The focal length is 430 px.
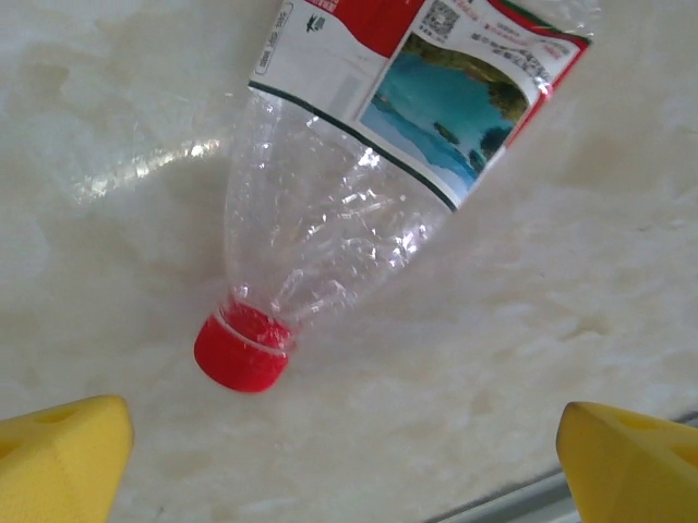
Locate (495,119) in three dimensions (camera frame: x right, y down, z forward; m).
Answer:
(0.044, -0.042, 0.122)

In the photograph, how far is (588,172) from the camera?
0.176 metres

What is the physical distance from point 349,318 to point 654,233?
0.144m

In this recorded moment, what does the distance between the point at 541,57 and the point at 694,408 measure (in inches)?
9.02

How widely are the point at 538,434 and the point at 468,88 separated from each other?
189mm

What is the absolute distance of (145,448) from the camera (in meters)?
0.191

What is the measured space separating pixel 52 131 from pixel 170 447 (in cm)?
13.8

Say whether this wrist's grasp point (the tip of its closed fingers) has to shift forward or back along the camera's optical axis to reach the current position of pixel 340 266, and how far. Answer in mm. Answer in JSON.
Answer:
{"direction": "forward", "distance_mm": 80}

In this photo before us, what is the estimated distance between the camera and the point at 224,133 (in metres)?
0.149

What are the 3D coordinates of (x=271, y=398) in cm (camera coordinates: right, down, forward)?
(-3.2, 5.9, 19.1)

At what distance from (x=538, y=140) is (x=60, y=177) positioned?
0.176 m

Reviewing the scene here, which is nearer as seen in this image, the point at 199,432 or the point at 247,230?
the point at 247,230

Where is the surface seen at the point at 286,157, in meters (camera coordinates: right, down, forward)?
(-0.020, -0.039, 0.155)

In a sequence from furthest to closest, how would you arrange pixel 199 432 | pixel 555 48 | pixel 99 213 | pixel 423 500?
pixel 423 500 → pixel 199 432 → pixel 99 213 → pixel 555 48

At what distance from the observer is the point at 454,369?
0.202m

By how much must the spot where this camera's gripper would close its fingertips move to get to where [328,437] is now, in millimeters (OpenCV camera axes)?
(-7, 48, 111)

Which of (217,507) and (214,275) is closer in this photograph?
(214,275)

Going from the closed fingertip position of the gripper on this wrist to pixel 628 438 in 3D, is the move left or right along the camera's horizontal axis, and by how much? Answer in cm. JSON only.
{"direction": "right", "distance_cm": 4.9}

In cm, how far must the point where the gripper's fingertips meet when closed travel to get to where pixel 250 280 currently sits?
8.9

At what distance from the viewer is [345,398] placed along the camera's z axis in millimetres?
198

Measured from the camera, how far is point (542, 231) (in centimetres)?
18.2

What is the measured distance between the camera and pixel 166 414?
7.34 inches

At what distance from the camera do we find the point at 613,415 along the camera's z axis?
0.083m

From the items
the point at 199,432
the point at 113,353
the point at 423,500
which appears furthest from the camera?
the point at 423,500

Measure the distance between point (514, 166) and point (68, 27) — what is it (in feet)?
0.529

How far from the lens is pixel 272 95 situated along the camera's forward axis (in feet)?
0.385

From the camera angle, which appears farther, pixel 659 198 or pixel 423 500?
pixel 423 500
